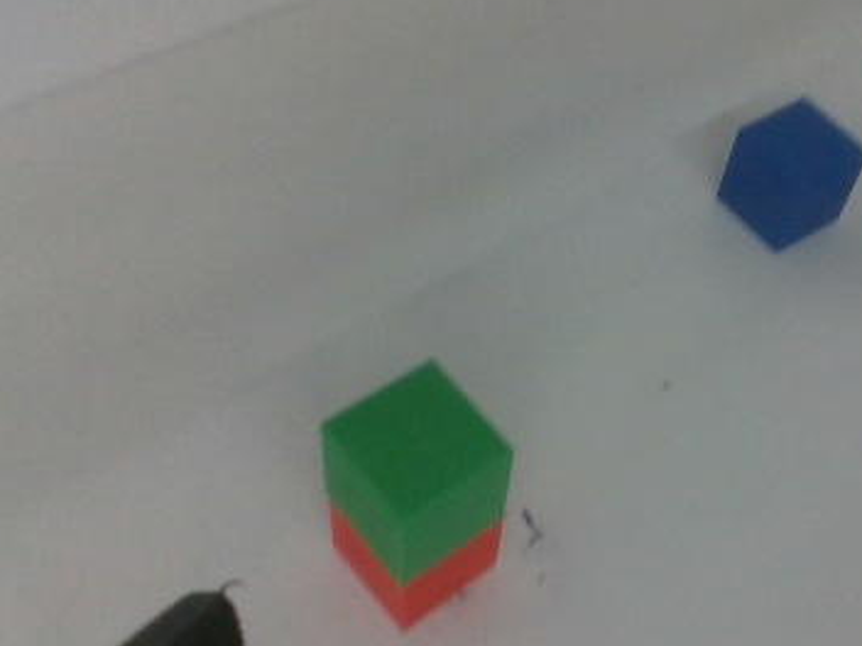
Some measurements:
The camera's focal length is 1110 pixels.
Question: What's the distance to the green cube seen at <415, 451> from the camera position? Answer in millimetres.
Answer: approx. 402 millimetres

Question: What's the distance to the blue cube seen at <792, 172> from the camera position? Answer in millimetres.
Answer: approx. 572 millimetres

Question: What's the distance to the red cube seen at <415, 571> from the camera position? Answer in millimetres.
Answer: approx. 427 millimetres

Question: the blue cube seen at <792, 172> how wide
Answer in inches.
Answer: approx. 2.8 inches

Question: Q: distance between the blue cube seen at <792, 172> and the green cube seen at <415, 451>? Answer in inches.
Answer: approx. 10.9 inches

